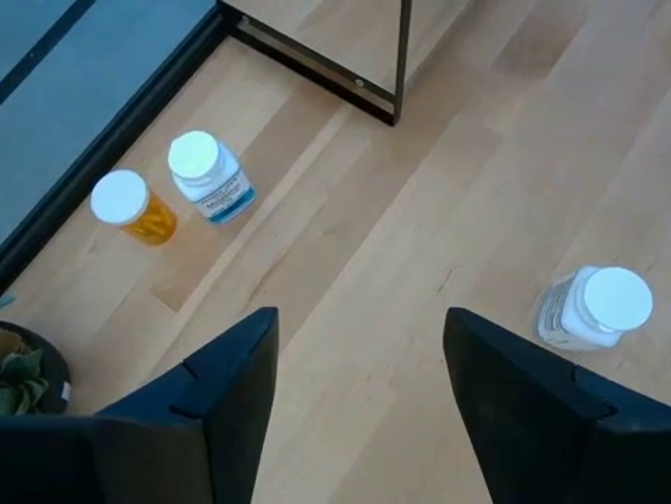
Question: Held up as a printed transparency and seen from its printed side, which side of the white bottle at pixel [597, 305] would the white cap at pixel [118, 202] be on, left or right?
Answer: left

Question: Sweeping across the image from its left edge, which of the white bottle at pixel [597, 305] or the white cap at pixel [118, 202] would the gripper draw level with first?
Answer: the white cap

